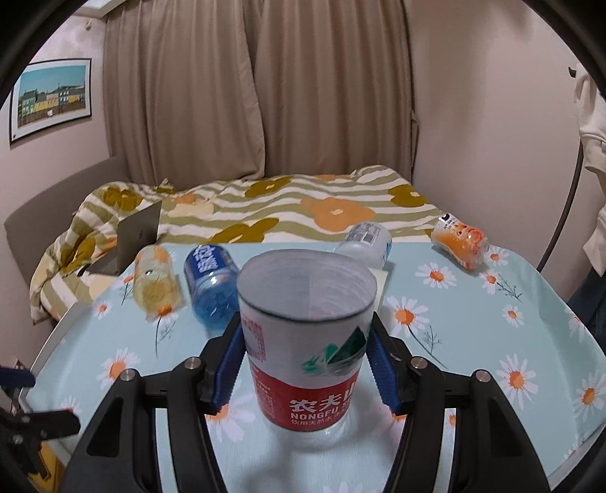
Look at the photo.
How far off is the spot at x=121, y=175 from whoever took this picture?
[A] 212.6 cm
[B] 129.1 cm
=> B
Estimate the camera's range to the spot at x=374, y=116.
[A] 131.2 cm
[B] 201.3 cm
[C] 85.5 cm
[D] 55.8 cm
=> A
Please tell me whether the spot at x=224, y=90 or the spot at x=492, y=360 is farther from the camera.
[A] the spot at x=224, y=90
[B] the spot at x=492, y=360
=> A
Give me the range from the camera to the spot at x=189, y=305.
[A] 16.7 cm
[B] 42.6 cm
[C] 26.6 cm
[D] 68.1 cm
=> C
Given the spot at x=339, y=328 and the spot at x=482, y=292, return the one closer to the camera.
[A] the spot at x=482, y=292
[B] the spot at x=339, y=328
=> B
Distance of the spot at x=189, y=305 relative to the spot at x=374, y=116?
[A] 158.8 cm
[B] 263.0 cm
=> A
